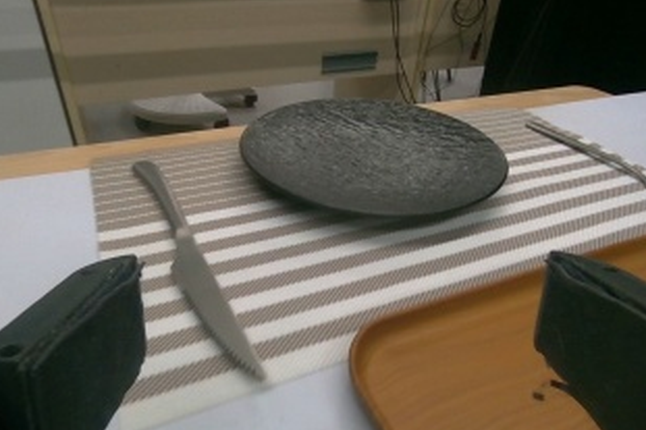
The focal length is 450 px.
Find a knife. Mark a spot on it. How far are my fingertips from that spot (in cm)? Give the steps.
Where the fingertips would meet: at (332, 276), depth ≈ 11.4 cm
Knife: at (200, 279), depth ≈ 25.3 cm
Ahead = object depth − fingertip depth = 25.3 − 11.4 = 13.9 cm
Right of the fingertips ≈ -6.2 cm
Down from the fingertips ≈ 1.1 cm
Straight-line distance = √(ahead² + right² + down²) = √(13.9² + (-6.2)² + 1.1²) = 15.3 cm
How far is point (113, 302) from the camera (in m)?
0.08
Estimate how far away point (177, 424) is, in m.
0.18
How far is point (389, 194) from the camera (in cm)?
31.9
